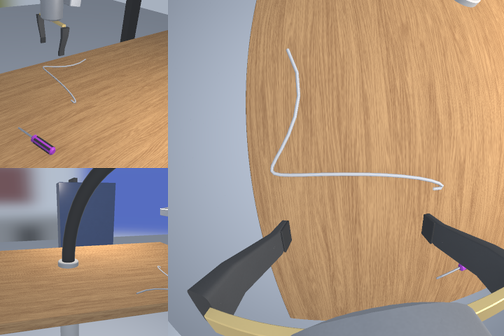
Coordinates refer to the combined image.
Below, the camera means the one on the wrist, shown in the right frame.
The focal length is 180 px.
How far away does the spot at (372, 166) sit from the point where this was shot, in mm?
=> about 231 mm
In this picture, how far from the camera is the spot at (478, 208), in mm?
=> about 231 mm
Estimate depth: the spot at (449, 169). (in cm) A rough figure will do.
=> about 23 cm
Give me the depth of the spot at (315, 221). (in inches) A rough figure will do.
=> about 10 in
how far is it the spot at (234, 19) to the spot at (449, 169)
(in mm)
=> about 1688 mm
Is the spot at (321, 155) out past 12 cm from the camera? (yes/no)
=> yes
